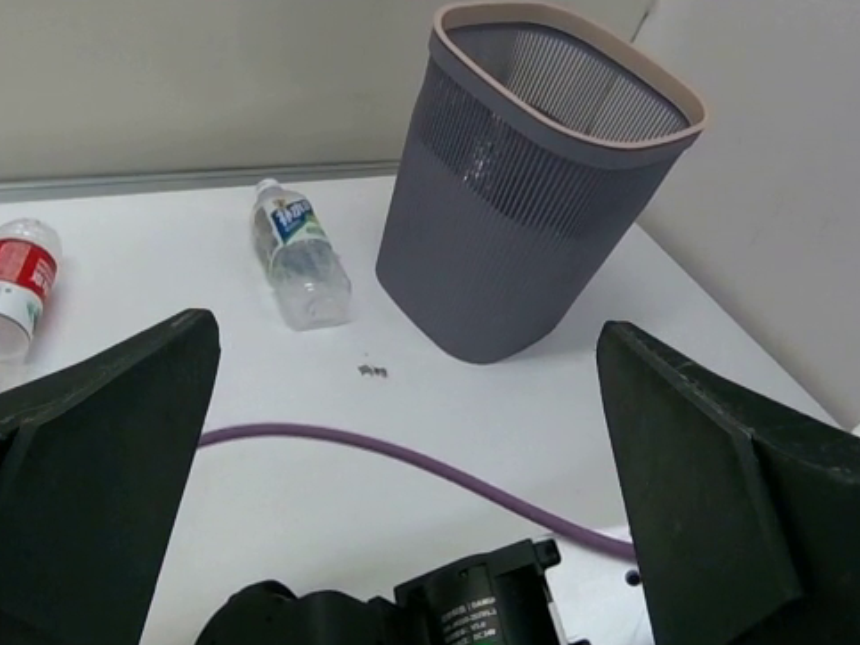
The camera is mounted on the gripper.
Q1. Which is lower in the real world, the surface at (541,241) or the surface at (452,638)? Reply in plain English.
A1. The surface at (541,241) is lower.

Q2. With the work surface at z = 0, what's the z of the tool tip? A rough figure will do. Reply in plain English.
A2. The tips are 43 centimeters up.

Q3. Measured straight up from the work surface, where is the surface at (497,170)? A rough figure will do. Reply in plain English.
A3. Its height is 23 centimeters.

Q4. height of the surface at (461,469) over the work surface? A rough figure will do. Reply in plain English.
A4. Its height is 0 centimeters.

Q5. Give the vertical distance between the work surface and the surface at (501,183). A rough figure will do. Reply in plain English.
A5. It's 22 centimeters up.

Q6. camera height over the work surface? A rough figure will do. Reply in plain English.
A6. It's 53 centimeters up.

